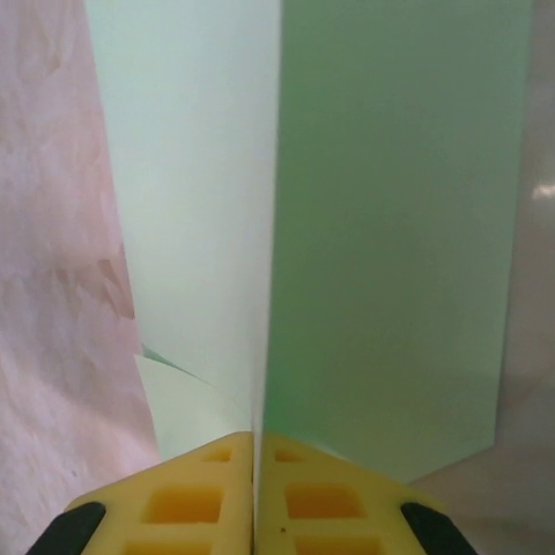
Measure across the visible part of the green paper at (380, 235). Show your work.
Real size ≈ 4.2 cm
Edge pixels: (275, 230), (511, 242)
Size in the image = sqrt((511 - 275)^2 + (242 - 230)^2) = 236 px
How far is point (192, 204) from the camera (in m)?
0.114
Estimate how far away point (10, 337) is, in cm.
23.7
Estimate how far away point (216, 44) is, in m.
0.098
